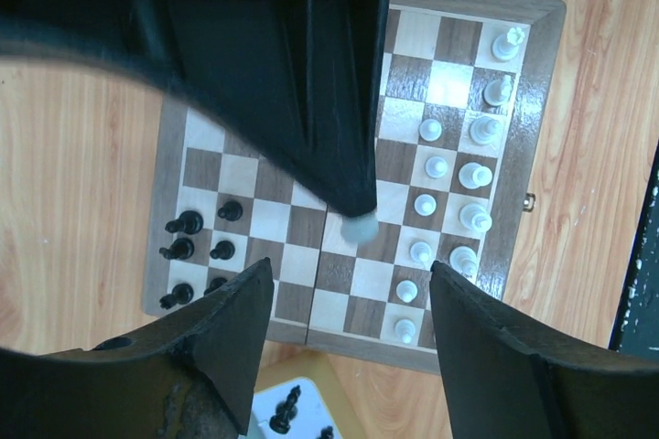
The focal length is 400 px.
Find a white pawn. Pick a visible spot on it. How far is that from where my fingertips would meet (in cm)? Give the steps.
Where the fingertips would meet: at (351, 270), depth ≈ 14.9 cm
White pawn: at (497, 91), depth ≈ 27.3 cm
Forward = object depth - fingertip depth = 27.3 - 14.9 = 12.4 cm
Right of the fingertips ≈ 10.0 cm
Down from the fingertips ≈ -10.9 cm
Distance = √(forward² + right² + down²) = √(12.4² + 10.0² + (-10.9)²) = 19.3 cm
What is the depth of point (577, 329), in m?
0.32
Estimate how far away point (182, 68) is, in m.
0.09
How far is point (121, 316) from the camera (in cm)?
36.1
